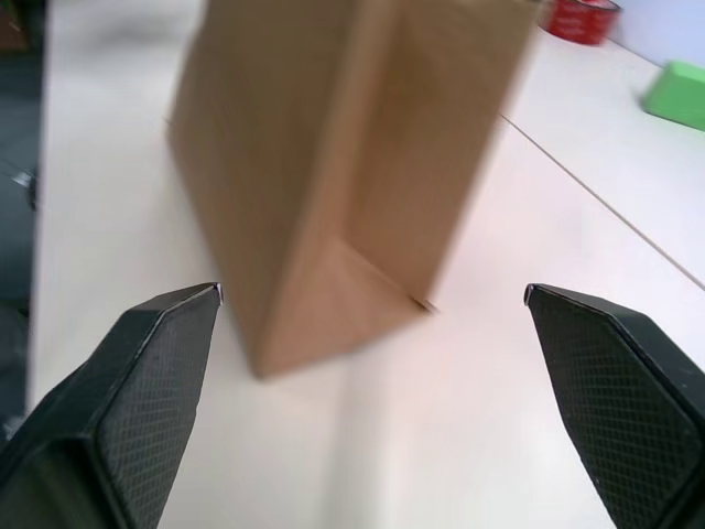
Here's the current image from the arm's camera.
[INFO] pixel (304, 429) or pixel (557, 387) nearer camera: pixel (557, 387)
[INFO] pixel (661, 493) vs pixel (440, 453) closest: pixel (661, 493)
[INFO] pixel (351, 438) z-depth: 6.5 in
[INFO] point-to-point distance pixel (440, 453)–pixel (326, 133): 4.8 in
